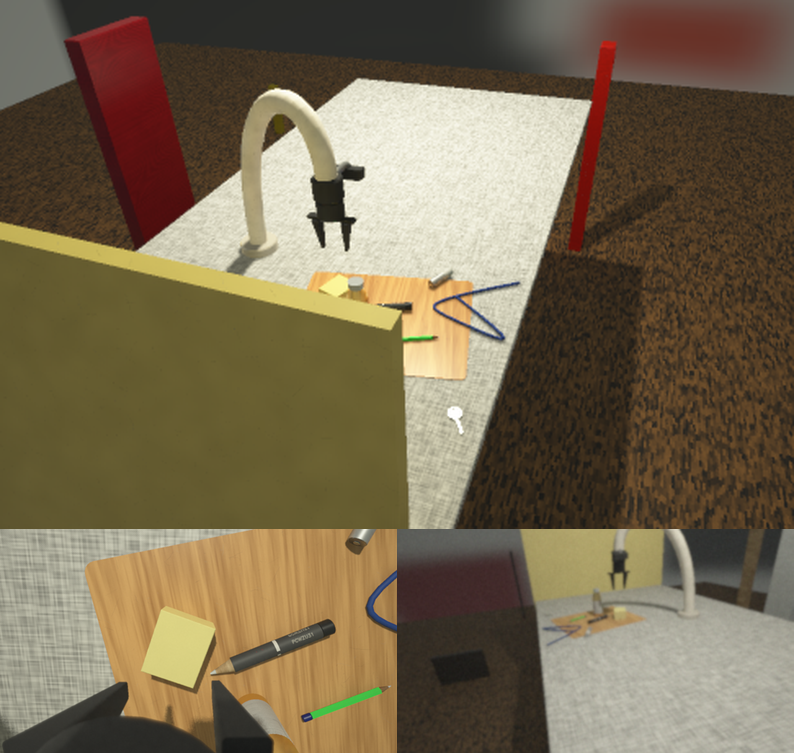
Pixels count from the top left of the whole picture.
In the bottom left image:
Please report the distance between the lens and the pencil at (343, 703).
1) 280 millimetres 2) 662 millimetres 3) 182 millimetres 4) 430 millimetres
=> 1)
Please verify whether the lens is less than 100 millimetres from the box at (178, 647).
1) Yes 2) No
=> 2)
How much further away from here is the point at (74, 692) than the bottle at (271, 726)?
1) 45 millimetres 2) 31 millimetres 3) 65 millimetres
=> 3)
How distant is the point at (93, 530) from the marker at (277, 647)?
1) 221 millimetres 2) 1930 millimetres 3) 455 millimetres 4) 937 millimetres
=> 1)
